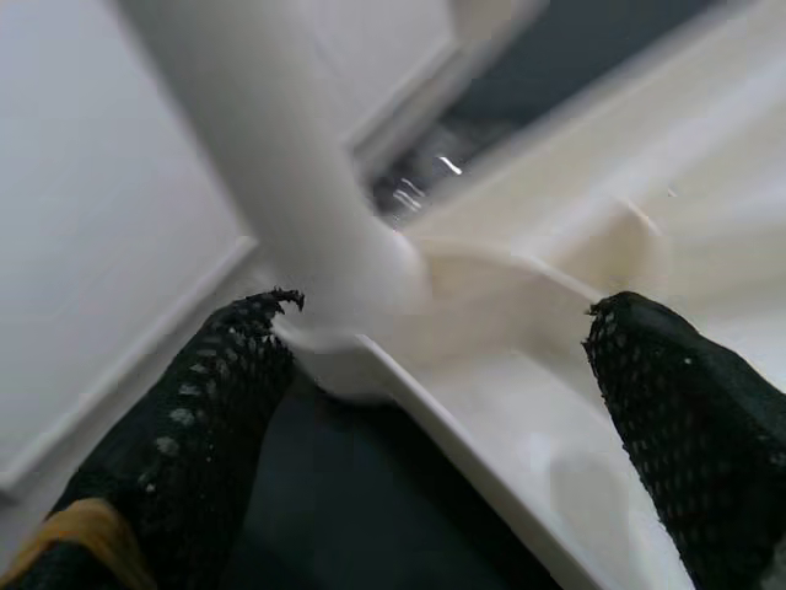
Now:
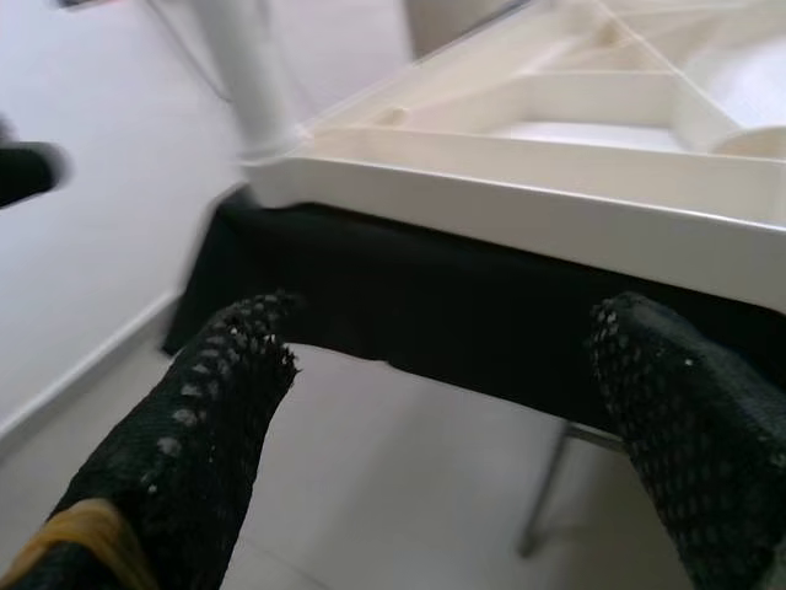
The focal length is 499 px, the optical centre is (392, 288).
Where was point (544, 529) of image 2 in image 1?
out of view
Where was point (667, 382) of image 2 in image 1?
on the gripper
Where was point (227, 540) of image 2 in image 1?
on the gripper
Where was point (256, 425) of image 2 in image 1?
on the gripper
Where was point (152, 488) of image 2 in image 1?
on the gripper
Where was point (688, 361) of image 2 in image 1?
on the gripper
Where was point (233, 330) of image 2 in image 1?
on the gripper
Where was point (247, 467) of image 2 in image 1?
on the gripper
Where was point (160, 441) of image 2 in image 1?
on the gripper
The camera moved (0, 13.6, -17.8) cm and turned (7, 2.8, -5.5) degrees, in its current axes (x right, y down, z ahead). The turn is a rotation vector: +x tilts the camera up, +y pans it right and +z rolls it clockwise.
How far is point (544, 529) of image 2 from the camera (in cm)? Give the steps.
In image 1: out of view, so can't triangulate
Depth by eye: about 79.7 cm
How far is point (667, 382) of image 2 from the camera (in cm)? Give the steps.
In image 1: it moves with the camera, so can't triangulate
Depth by eye: about 7.4 cm
